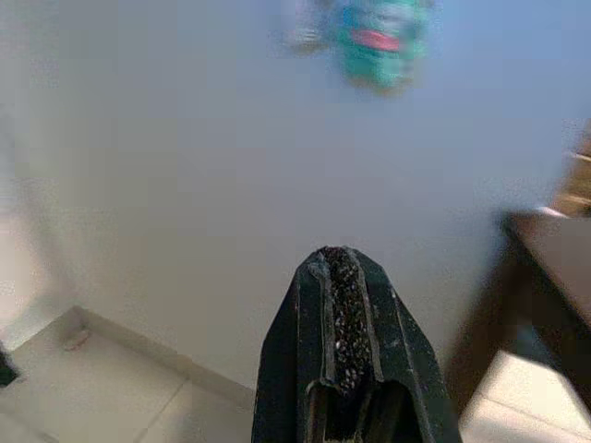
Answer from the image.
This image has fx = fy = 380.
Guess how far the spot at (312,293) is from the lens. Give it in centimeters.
The camera sees the spot at (312,293) at a depth of 8 cm.
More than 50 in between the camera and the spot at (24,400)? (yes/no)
no
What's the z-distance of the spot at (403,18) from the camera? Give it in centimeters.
The z-distance from the camera to the spot at (403,18) is 38 cm.
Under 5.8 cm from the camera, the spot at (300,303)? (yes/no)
no
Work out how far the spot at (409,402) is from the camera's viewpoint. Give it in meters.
The spot at (409,402) appears at a camera distance of 0.07 m.
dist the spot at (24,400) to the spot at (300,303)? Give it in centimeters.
A straight line from the spot at (24,400) to the spot at (300,303) would be 117 cm long.
